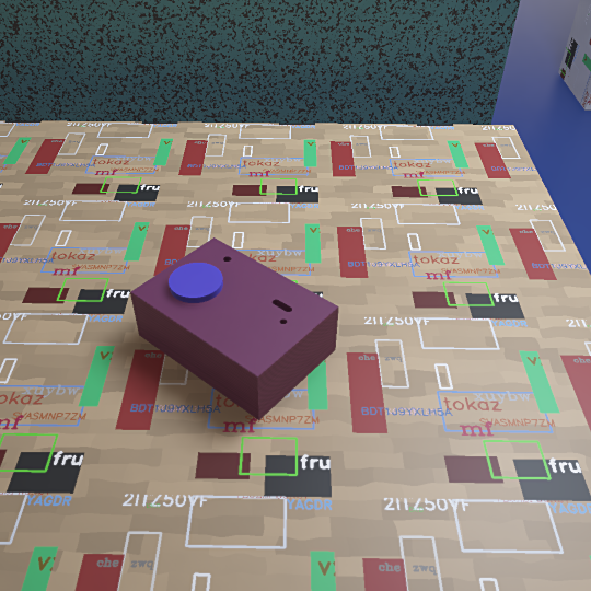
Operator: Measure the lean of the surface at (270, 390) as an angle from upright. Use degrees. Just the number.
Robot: 0
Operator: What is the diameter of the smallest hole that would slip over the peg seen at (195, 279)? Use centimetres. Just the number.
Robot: 4.3
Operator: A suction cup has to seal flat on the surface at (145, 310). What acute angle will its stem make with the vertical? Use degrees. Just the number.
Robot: 89
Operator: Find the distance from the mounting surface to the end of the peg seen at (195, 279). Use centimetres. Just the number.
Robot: 0.6
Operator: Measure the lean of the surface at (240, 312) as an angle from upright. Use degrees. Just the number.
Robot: 90
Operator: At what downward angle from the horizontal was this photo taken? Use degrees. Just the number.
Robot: 42
